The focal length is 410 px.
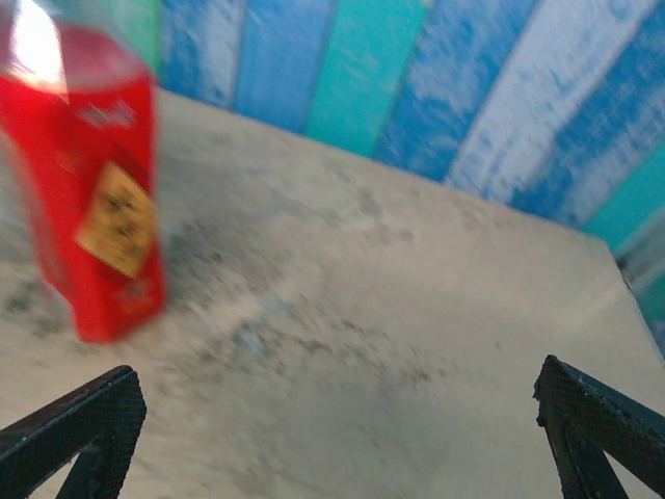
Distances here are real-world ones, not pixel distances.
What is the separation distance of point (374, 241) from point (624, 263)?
0.36 meters

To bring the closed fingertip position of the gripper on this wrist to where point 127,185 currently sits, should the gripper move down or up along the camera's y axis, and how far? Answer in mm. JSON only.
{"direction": "up", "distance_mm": 62}

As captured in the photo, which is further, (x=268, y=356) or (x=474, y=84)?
(x=474, y=84)

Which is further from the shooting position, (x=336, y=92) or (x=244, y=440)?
(x=336, y=92)

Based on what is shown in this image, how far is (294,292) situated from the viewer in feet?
1.08

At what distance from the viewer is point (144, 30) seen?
473mm

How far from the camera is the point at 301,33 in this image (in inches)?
17.52

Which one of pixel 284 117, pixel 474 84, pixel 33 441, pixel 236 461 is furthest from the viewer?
pixel 284 117

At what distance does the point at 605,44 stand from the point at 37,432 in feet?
1.69

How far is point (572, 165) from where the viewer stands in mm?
479

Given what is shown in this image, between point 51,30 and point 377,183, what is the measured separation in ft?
1.17

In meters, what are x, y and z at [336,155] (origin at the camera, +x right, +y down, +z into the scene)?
(0.004, -0.110, 0.491)

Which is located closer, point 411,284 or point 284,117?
point 411,284

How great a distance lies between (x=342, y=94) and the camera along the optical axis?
18.82 inches

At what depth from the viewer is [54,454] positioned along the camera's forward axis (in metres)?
0.07

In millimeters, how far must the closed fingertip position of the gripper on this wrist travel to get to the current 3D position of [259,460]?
173

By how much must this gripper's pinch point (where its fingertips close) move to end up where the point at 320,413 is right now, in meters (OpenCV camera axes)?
(-0.009, 0.076, 0.169)

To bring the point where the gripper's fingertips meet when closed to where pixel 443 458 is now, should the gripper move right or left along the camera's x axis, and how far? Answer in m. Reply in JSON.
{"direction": "right", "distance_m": 0.071}

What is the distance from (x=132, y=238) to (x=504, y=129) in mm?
418

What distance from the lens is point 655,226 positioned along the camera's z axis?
498 millimetres

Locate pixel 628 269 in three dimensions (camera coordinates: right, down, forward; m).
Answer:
(0.381, 0.029, 0.520)

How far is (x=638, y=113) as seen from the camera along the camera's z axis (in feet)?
1.41

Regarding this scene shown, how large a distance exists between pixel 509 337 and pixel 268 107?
1.232ft

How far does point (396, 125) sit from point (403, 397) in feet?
1.06

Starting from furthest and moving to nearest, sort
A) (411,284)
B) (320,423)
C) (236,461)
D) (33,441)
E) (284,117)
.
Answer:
1. (284,117)
2. (411,284)
3. (320,423)
4. (236,461)
5. (33,441)

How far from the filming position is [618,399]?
0.235 feet

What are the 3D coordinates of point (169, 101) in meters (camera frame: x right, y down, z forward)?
(-0.192, -0.172, 0.479)
